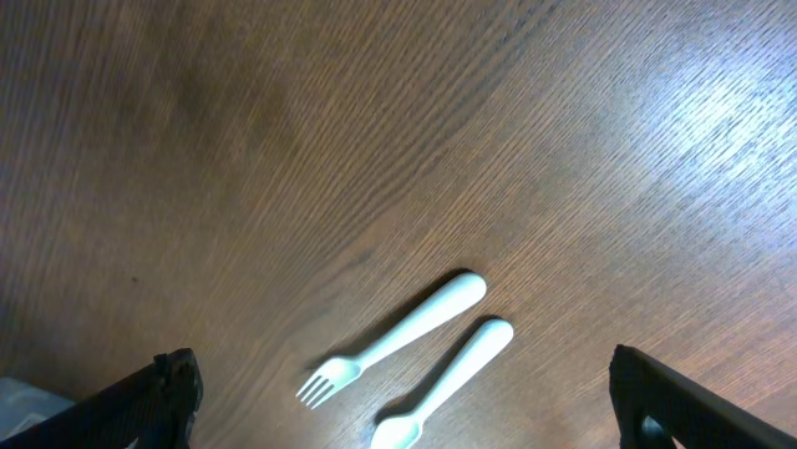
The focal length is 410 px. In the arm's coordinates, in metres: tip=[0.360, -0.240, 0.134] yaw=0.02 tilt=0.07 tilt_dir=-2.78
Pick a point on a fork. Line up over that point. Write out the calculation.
Fork: at (461, 293)
Where the gripper would land: (412, 174)
Gap right in the picture ~ 0.032 m
Gap up in the picture ~ -0.073 m
Picture right, in the arm's axes = (cos(yaw), sin(yaw)) = (cos(0.02), sin(0.02)) = (1.000, 0.020)
Picture up, in the arm's axes = (-sin(yaw), cos(yaw)) = (-0.020, 1.000)
Move = gap right * picture right + gap up * picture up = 0.032 * (1.000, 0.020) + (-0.073) * (-0.020, 1.000) = (0.033, -0.072) m
Target = tip + move = (0.360, -0.240) + (0.033, -0.072) = (0.393, -0.312) m
Distance to move = sqrt(0.033**2 + (-0.072)**2) = 0.079 m
Lined up before moving (within 0.02 m)? 0.079 >= 0.02, so no
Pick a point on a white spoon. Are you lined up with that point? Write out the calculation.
White spoon: at (400, 430)
Where the gripper would land: (412, 174)
Gap right in the picture ~ -0.005 m
Gap up in the picture ~ -0.203 m
Picture right, in the arm's axes = (cos(yaw), sin(yaw)) = (cos(0.02), sin(0.02)) = (1.000, 0.020)
Picture up, in the arm's axes = (-sin(yaw), cos(yaw)) = (-0.020, 1.000)
Move = gap right * picture right + gap up * picture up = -0.005 * (1.000, 0.020) + (-0.203) * (-0.020, 1.000) = (-0.001, -0.203) m
Target = tip + move = (0.360, -0.240) + (-0.001, -0.203) = (0.359, -0.443) m
Distance to move = sqrt((-0.001)**2 + (-0.203)**2) = 0.203 m
Lined up (within 0.02 m)? 0.203 >= 0.02, so no
